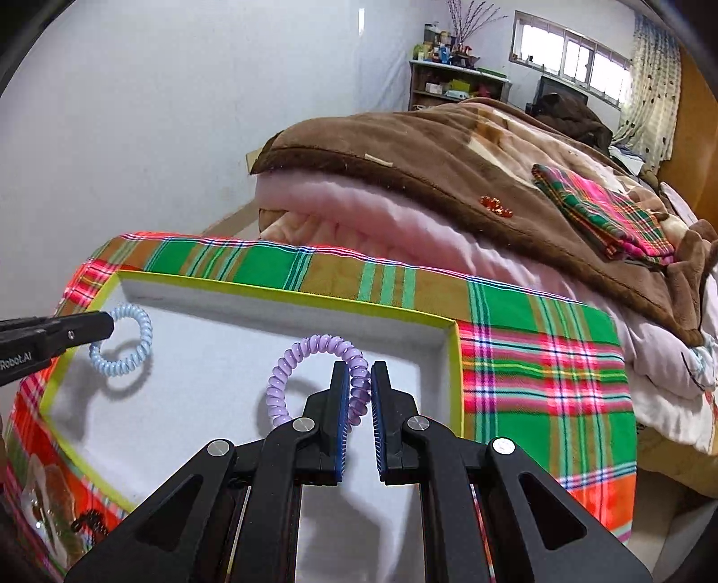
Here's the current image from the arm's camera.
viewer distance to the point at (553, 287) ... 11.0 inches
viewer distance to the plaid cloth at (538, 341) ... 6.8 inches
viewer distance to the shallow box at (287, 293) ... 6.3 inches
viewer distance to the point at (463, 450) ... 2.6 inches
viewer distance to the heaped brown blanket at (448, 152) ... 15.6 inches
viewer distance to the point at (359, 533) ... 4.0 inches
